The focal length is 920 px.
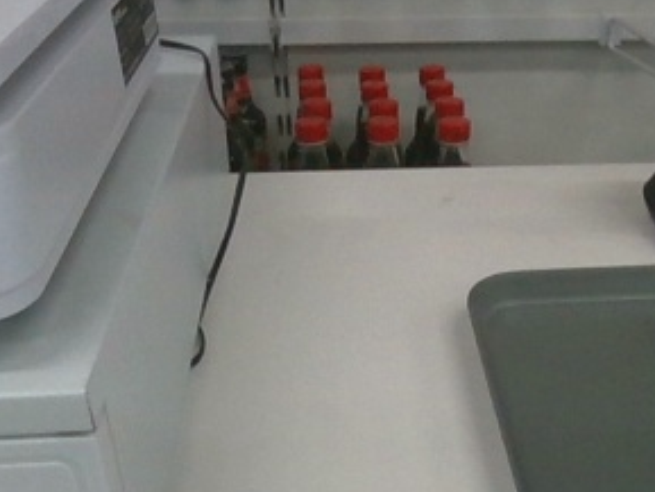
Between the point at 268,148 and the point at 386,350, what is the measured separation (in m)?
0.71

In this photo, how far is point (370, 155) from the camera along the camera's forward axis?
0.90m

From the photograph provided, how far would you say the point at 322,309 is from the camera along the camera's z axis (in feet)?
1.72

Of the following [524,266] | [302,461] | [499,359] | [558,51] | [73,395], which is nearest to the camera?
[73,395]

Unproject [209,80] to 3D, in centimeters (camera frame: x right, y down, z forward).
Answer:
(-7.1, -10.0, 57.7)

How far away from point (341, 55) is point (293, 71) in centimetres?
6.2

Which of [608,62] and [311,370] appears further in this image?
[608,62]

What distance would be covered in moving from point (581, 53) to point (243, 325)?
0.78m

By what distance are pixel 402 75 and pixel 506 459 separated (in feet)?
2.65

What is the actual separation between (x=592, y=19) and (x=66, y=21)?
34.94 inches

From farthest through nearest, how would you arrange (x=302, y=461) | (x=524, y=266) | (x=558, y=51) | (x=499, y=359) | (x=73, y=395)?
(x=558, y=51)
(x=524, y=266)
(x=499, y=359)
(x=302, y=461)
(x=73, y=395)

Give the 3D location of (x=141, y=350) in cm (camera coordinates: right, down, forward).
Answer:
(-6.8, 3.9, 34.0)

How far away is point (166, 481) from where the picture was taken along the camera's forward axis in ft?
1.20

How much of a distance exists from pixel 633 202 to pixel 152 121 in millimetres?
345

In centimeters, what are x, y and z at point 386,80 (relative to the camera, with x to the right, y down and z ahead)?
(6.9, -19.2, 108.2)

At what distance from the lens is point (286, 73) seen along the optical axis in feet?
3.79

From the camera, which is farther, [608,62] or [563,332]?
[608,62]

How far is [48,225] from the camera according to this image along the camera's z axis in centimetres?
28.3

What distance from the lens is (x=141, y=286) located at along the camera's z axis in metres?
0.35

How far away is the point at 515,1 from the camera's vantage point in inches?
43.61

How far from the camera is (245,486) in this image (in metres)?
0.39

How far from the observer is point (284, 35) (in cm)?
113.3
